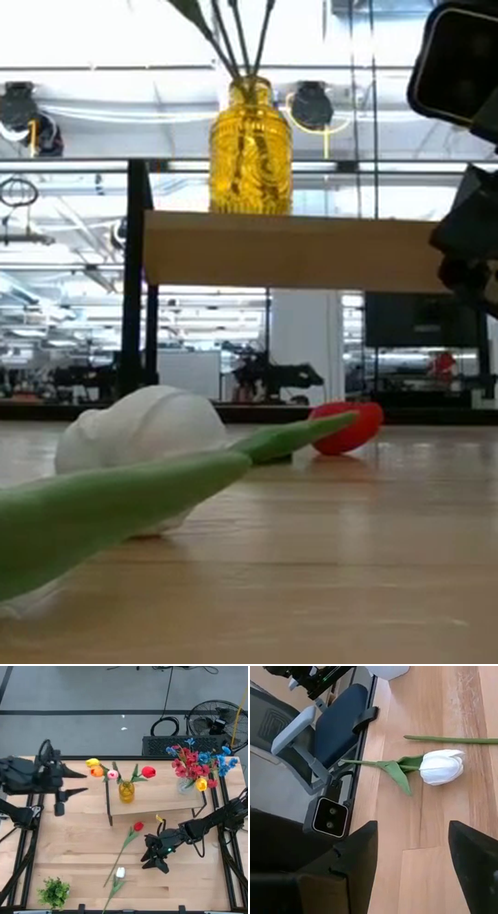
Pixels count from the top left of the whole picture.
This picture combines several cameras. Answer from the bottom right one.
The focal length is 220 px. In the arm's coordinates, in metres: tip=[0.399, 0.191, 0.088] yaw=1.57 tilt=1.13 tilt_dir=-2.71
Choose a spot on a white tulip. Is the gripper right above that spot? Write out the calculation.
White tulip: at (443, 766)
Going straight down, the gripper lands at: (485, 867)
Offset right in the image ~ -0.005 m
Offset up in the image ~ 0.080 m
Image right, in the arm's axes = (cos(yaw), sin(yaw)) = (cos(1.57), sin(1.57)) = (0.001, 1.000)
Image up, in the arm's axes = (-sin(yaw), cos(yaw)) = (-1.000, 0.001)
Move = offset right * image right + offset up * image up = -0.005 * (0.001, 1.000) + 0.080 * (-1.000, 0.001) = (-0.080, -0.005) m
Target = tip + move = (0.399, 0.191) + (-0.080, -0.005) = (0.319, 0.186) m
Distance to move = sqrt((-0.080)**2 + (-0.005)**2) = 0.080 m
Lined up (within 0.02 m)? 0.080 >= 0.02, so no
